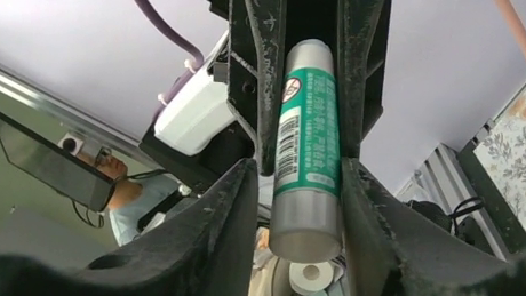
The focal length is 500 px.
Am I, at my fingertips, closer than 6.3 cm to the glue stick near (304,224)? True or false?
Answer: true
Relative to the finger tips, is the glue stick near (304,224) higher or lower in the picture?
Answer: lower
